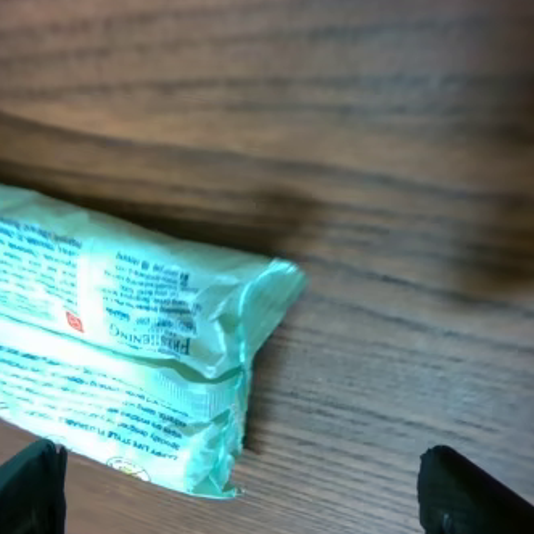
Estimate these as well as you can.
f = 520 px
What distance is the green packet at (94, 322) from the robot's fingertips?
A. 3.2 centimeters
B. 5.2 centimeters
B
